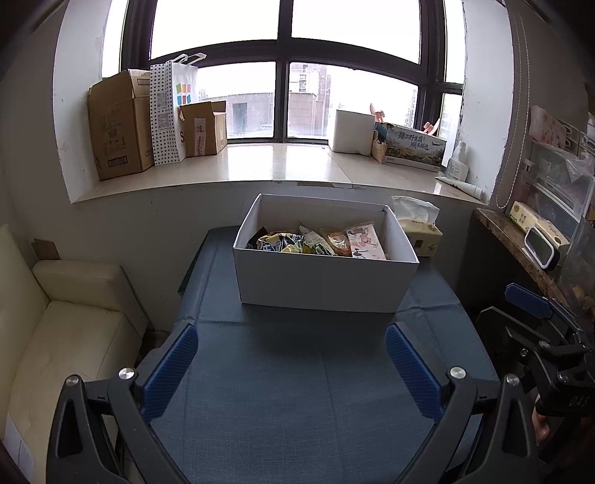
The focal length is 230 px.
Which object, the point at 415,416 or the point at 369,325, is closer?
the point at 415,416

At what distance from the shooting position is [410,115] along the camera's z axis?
2.980ft

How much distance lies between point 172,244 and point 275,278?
43.6 cm

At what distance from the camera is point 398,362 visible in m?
0.09

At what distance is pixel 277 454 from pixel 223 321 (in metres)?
0.23

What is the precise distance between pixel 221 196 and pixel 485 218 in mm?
803

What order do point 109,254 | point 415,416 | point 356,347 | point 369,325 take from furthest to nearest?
1. point 109,254
2. point 369,325
3. point 356,347
4. point 415,416

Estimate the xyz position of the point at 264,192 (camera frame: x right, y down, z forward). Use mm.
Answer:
(-72, -163, 549)

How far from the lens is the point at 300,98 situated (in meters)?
0.86

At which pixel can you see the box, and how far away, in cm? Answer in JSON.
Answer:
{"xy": [323, 282], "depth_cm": 35.0}

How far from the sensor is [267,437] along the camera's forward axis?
221mm

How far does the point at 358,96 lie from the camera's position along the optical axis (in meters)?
0.86

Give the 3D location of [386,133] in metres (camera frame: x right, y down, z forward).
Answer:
(0.352, -0.471, 0.722)

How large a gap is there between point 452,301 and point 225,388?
1.546ft

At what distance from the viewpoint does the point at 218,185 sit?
0.53 metres

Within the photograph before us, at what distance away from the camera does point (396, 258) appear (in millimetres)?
407

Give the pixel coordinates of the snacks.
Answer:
(316,242)

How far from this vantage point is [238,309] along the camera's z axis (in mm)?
386

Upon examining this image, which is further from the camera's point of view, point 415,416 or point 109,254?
point 109,254
